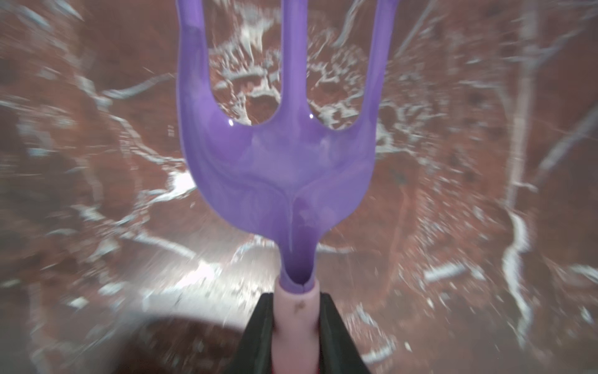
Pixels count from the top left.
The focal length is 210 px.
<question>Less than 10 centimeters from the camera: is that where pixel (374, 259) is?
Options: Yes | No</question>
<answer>No</answer>
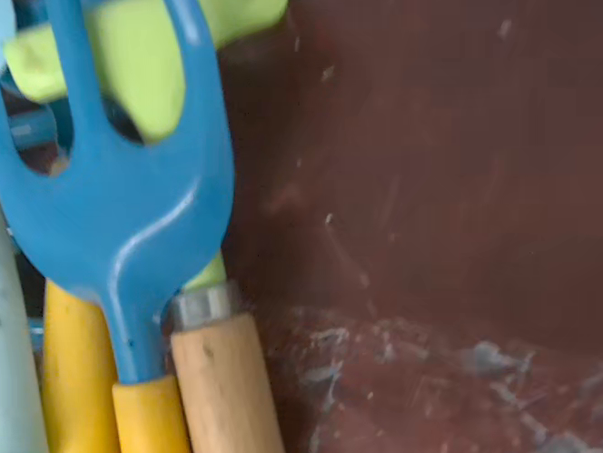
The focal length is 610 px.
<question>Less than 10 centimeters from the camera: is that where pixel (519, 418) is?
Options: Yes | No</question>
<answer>No</answer>
